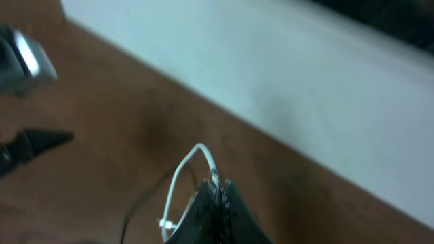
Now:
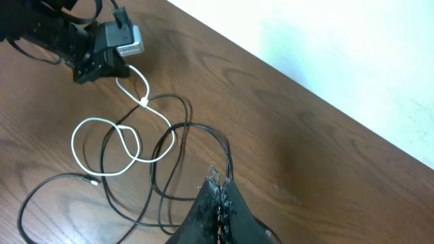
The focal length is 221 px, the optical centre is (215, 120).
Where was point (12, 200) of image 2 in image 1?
out of view
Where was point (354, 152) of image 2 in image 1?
[353, 214]
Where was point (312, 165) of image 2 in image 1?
[313, 229]
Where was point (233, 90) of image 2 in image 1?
[232, 155]
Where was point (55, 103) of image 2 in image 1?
[69, 170]
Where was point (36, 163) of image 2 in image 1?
[42, 230]
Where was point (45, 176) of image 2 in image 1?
out of view
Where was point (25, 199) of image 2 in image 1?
out of view
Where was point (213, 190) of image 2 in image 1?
on the gripper
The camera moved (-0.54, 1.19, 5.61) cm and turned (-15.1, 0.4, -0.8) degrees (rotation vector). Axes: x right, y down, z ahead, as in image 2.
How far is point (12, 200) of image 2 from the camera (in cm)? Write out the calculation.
Same point in image 1: out of view, so can't triangulate
Depth by eye ≈ 41.6 cm
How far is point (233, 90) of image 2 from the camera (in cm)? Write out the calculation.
Same point in image 1: (232, 155)
Lens distortion: small
Without the rotation = (232, 155) rotated by (15.1, -0.4, 0.8) degrees = (230, 97)
Parallax in y = 97 − 90 = 7 px, too small to triangulate
Depth by eye ≈ 59.5 cm
